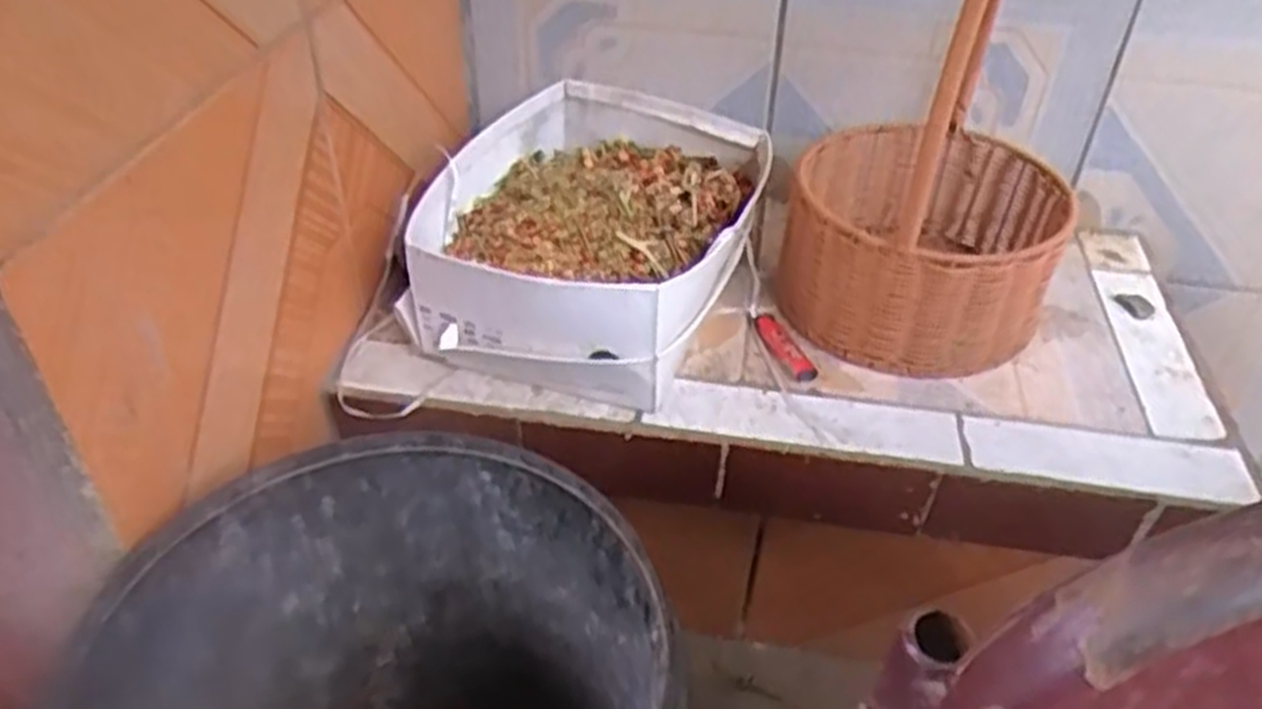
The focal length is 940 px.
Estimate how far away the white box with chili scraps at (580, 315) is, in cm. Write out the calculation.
Edges: (426, 188), (725, 287)
Actual size ≈ 27.1 cm
Apparent size = √((725 - 426)² + (287 - 188)²) = 315 px
Distance = focal length × actual size / apparent size = 940 × 27.1 / 315 = 80.9 cm
